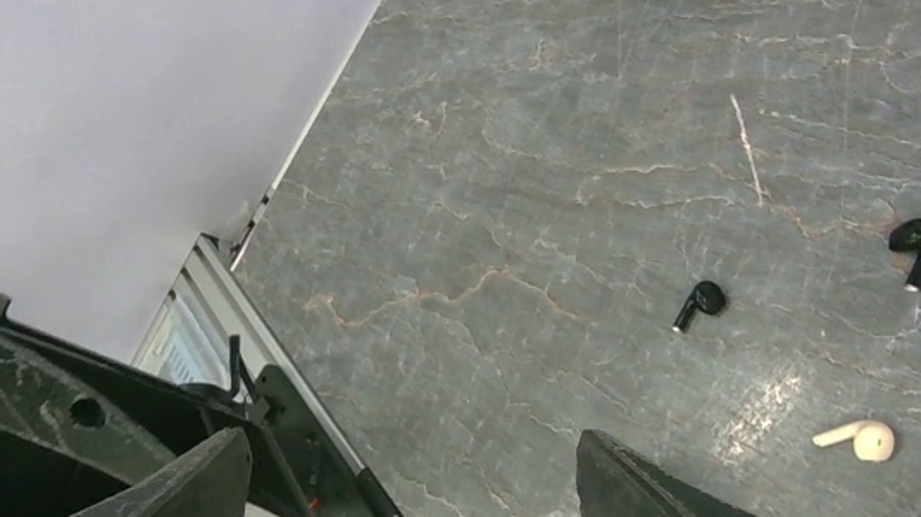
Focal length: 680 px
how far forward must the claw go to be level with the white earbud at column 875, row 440 Approx. 7.6 cm.
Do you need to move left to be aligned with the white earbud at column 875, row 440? No.
